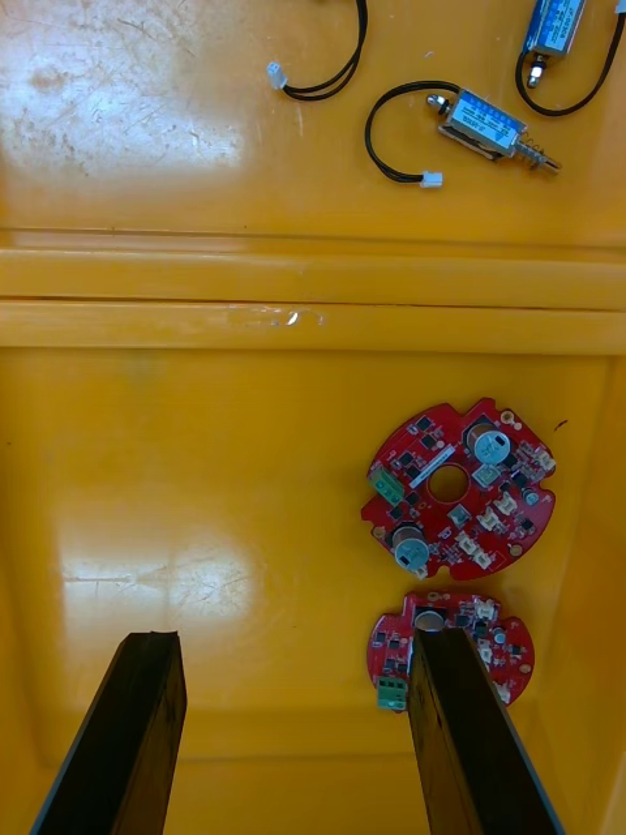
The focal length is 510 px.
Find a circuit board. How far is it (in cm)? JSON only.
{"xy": [501, 502], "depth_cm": 24.6}
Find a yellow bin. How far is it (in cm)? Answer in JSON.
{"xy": [205, 329], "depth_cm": 16.6}
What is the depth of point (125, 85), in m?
0.20
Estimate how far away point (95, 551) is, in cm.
26.4
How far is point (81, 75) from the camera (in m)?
0.20
